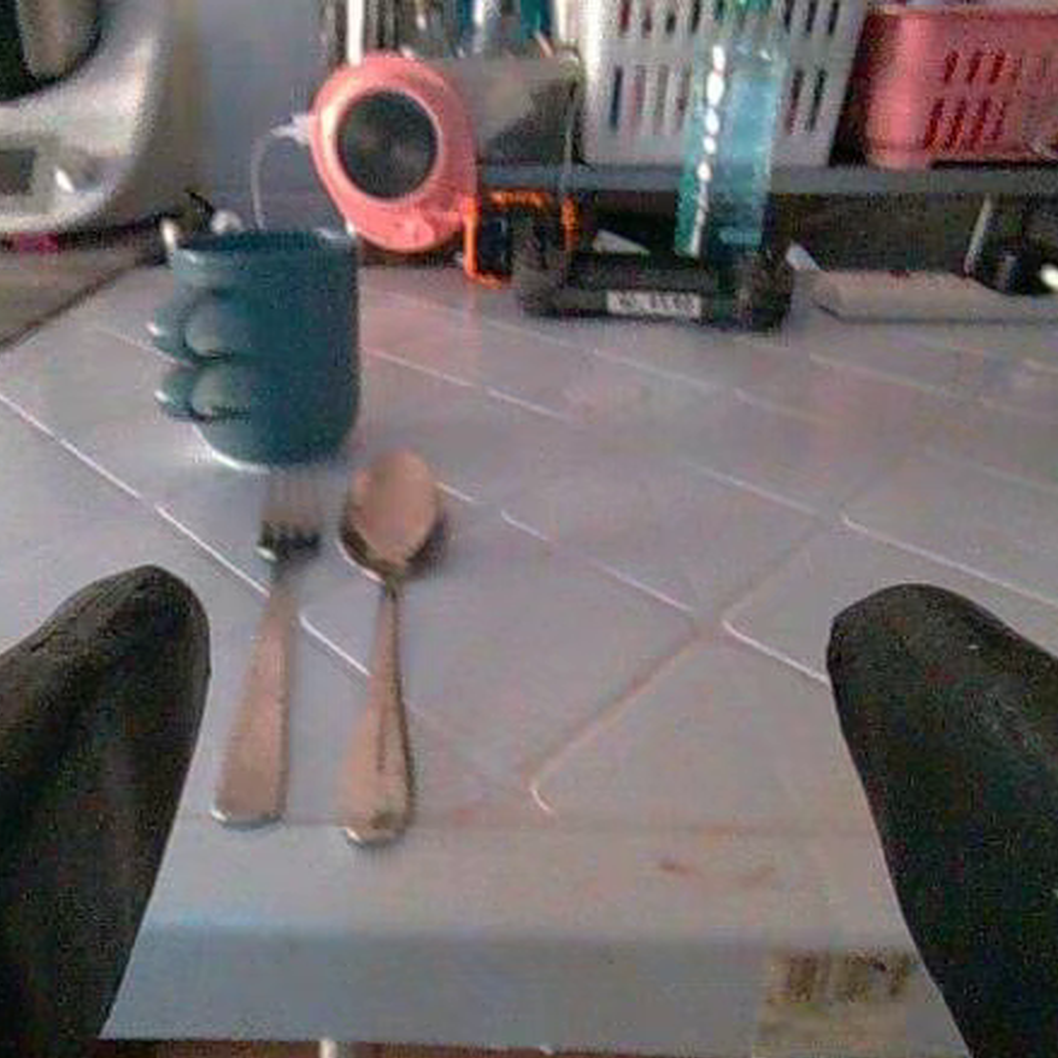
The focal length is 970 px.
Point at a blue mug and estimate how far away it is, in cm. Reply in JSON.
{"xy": [259, 324], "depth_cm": 37.7}
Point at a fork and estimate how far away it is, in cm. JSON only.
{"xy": [254, 782], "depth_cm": 23.6}
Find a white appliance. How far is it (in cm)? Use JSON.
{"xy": [87, 150], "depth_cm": 88.3}
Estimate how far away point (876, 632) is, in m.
0.094
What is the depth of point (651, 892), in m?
0.211
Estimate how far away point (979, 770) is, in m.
0.075
